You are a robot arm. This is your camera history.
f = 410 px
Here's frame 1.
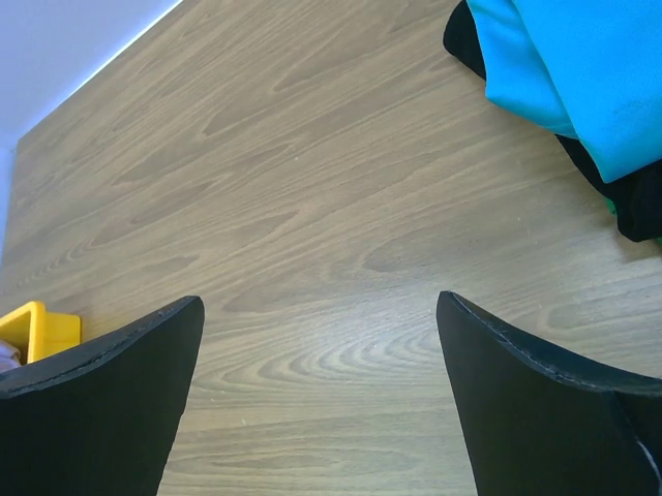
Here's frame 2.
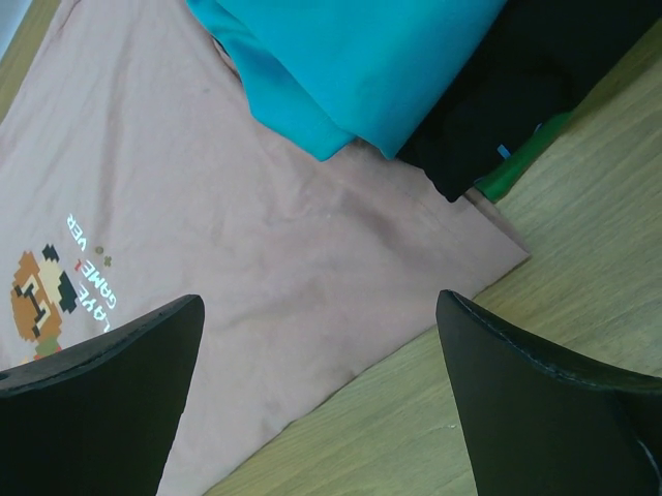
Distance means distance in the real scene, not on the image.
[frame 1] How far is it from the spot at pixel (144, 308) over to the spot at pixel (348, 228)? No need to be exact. 28 cm
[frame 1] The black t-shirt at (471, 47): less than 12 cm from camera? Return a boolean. False
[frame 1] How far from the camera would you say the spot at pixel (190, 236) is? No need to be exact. 45 cm
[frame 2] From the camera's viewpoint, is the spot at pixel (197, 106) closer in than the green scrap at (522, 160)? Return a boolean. False
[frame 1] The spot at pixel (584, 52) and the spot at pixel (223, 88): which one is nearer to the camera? The spot at pixel (584, 52)
